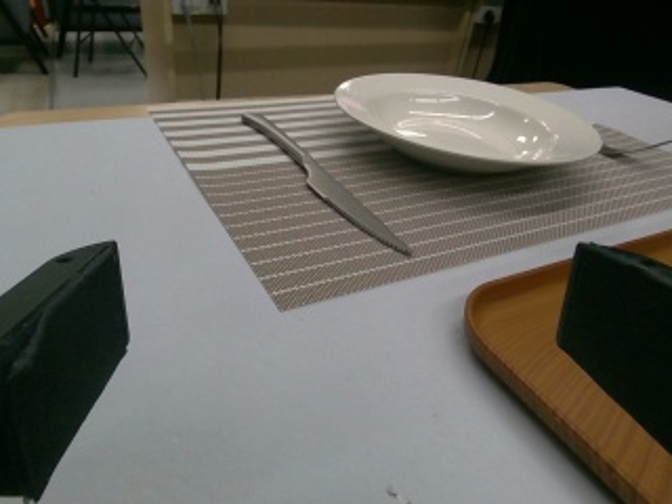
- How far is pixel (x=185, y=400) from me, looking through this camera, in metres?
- roughly 0.166 metres
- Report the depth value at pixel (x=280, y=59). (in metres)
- roughly 1.577 metres
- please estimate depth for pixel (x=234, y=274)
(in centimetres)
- roughly 23.0 centimetres
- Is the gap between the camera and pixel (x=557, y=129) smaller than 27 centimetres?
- no
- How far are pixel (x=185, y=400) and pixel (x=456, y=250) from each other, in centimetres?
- roughly 17.6 centimetres
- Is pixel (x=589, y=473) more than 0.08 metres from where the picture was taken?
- yes
